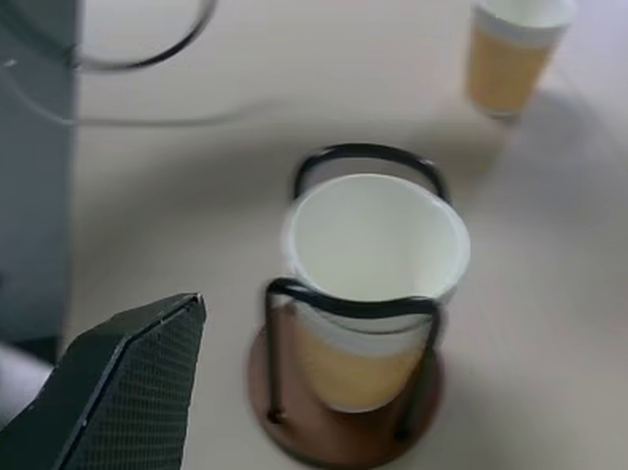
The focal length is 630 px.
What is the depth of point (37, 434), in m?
0.063
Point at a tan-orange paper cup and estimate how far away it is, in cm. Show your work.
Location: (522, 16)
Opposite edges: (471, 43), (554, 49)
Size in the image = √((554 − 471)² + (49 − 43)²) = 83 px
Physical size ≈ 5.9 cm
Distance from the camera = focal length × physical size ÷ size in the image = 630 × 5.9 ÷ 83 = 44.8 cm
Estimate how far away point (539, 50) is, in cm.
44.5
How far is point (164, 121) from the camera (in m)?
0.450
